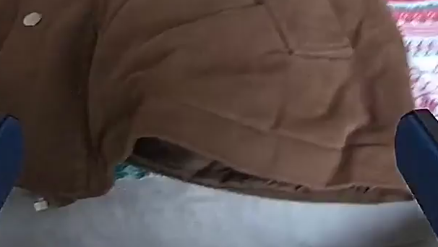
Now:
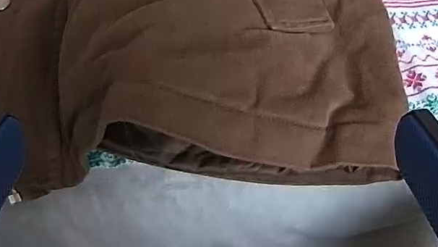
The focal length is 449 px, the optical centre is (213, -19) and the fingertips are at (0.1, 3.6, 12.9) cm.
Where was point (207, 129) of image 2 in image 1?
[229, 146]
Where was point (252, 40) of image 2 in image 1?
[274, 64]
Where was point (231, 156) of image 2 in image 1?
[251, 172]
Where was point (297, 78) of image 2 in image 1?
[316, 101]
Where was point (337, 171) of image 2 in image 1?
[350, 190]
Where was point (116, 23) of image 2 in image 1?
[147, 43]
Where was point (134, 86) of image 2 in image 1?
[161, 104]
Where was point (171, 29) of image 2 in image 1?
[198, 50]
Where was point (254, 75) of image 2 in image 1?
[275, 97]
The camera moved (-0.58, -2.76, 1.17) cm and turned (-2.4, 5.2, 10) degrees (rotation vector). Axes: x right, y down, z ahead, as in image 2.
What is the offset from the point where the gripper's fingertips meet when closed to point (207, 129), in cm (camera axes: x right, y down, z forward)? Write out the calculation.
Same point in image 1: (229, 146)
Lens distortion: small
Corrected for the turn = (229, 146) rotated by (2.4, -5.2, -10) degrees = (215, 123)
Shift in x = 215 - 207 = 8 px, too small to triangulate
Depth: about 21.9 cm
Right of the camera: about -0.3 cm
Down from the camera: about 7.5 cm
From the fingertips = (right, down, depth) - fingertips = (-0.3, 7.5, 21.9) - (0.1, 3.6, 12.9) = (-0.4, 3.9, 9.0) cm
Would the fingertips close on that exact spot? no
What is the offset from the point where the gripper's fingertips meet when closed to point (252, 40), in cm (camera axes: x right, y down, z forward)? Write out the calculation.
Same point in image 1: (274, 64)
Lens distortion: small
Corrected for the turn = (274, 64) rotated by (2.4, -5.2, -10) degrees = (244, 36)
Shift in x = 244 - 252 = -8 px, too small to triangulate
Depth: about 27.6 cm
Right of the camera = (x - centre x) * depth / focal length = (252 - 213) * 27.6 / 449 = 2.4 cm
Down from the camera = (y - centre y) * depth / focal length = (40 - (-19)) * 27.6 / 449 = 3.6 cm
From the fingertips = (right, down, depth) - fingertips = (2.4, 3.6, 27.6) - (0.1, 3.6, 12.9) = (2.3, 0.0, 14.7) cm
Would the fingertips close on that exact spot? no
